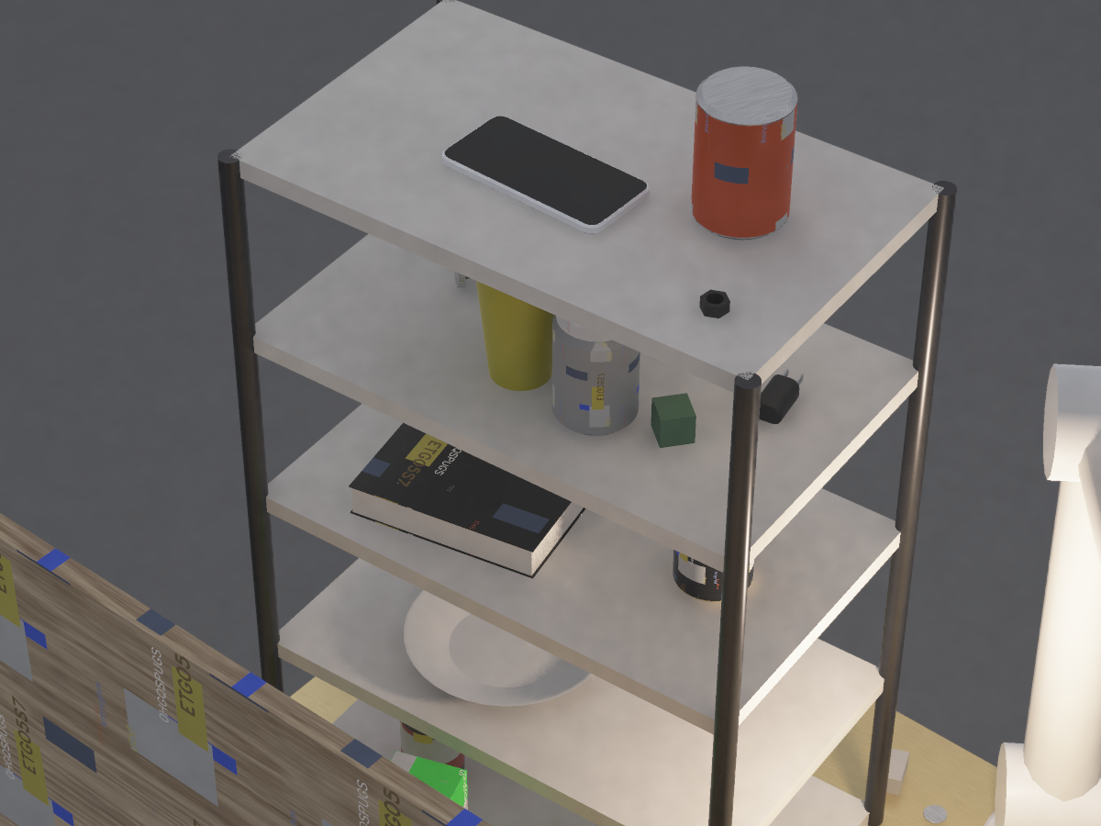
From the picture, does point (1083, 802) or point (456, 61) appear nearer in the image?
point (456, 61)

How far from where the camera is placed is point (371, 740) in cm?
271.0

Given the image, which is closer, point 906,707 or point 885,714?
point 885,714

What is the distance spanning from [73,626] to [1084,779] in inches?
34.89

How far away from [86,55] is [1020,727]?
2.137m

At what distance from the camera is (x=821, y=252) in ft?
7.008

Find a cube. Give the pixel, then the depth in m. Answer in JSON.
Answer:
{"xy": [673, 420], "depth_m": 2.217}

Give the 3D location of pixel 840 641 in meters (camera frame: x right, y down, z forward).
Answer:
(0.394, 0.309, 3.909)

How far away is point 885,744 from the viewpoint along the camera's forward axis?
258.2 cm

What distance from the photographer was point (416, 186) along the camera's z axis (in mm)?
2198

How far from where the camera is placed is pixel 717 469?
2.214 metres

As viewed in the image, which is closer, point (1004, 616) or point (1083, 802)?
point (1083, 802)

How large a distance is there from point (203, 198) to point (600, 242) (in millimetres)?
2617

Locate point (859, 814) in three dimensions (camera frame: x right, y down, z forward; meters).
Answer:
(0.283, 0.368, 2.641)

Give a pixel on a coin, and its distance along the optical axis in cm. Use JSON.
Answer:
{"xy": [935, 814], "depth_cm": 266.1}

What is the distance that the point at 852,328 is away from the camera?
174.45 inches

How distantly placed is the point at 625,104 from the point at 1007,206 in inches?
97.99

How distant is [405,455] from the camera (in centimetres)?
244.4

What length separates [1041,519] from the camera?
4.099m
